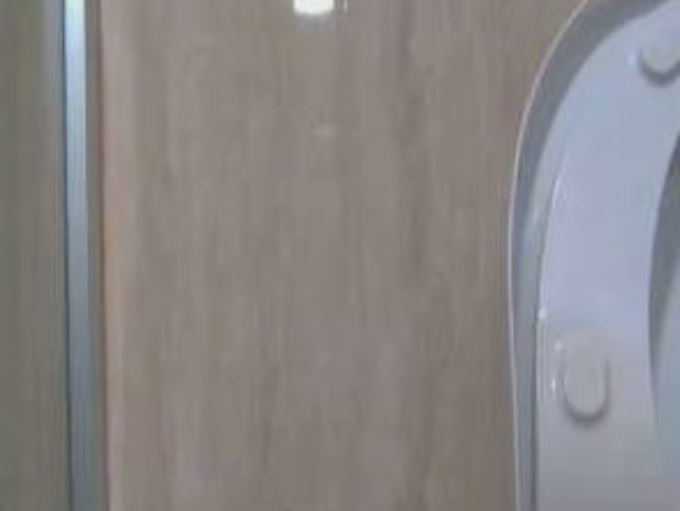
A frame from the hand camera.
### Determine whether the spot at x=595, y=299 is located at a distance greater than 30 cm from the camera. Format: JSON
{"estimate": true}

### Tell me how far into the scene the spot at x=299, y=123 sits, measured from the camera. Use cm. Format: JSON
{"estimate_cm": 87.6}

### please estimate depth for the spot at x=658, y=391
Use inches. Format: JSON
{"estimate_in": 21.9}

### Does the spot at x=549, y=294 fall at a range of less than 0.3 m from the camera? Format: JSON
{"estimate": false}

